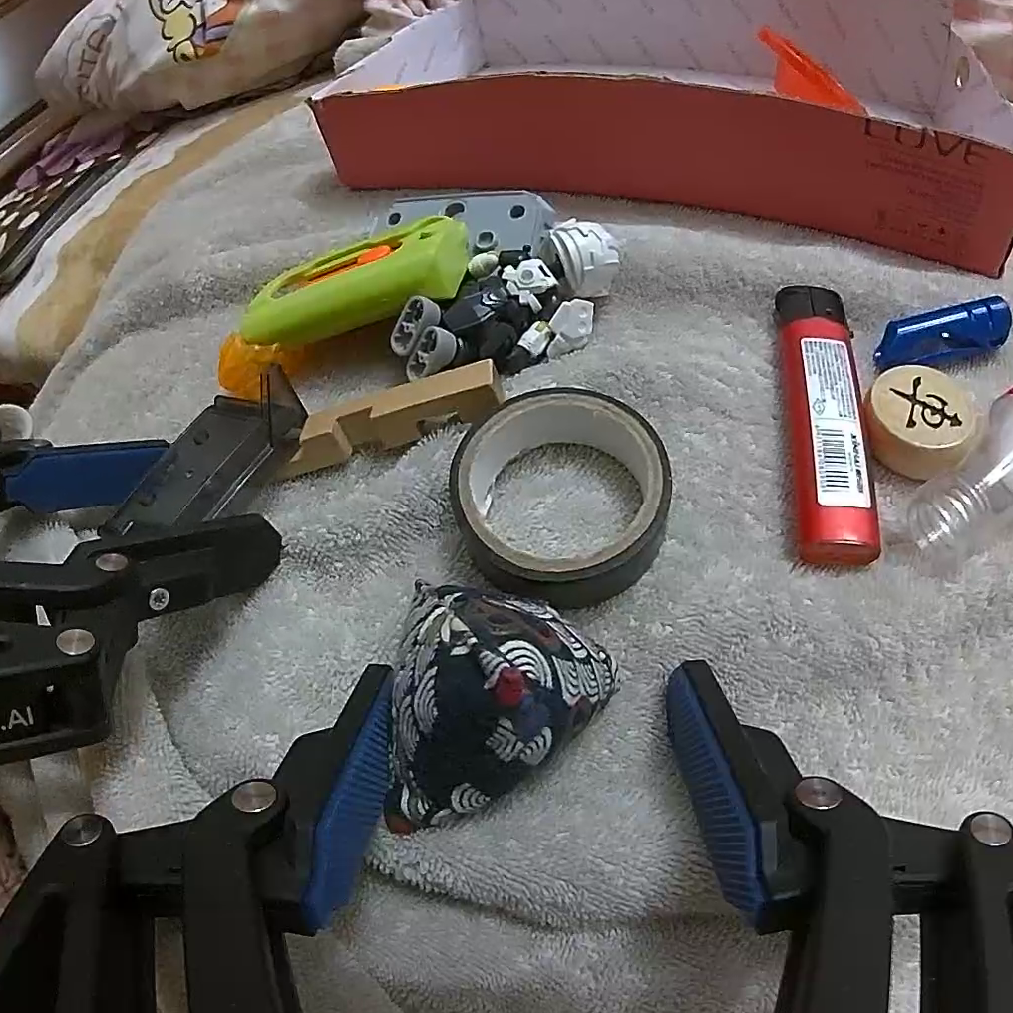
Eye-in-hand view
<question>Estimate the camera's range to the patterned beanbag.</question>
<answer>The camera is 9.3cm from the patterned beanbag.</answer>
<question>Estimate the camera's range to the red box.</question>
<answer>The camera is 17.4cm from the red box.</answer>
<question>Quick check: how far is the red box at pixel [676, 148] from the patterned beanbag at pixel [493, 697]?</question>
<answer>Looks like 18.0cm.</answer>
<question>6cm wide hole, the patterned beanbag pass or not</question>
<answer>yes</answer>
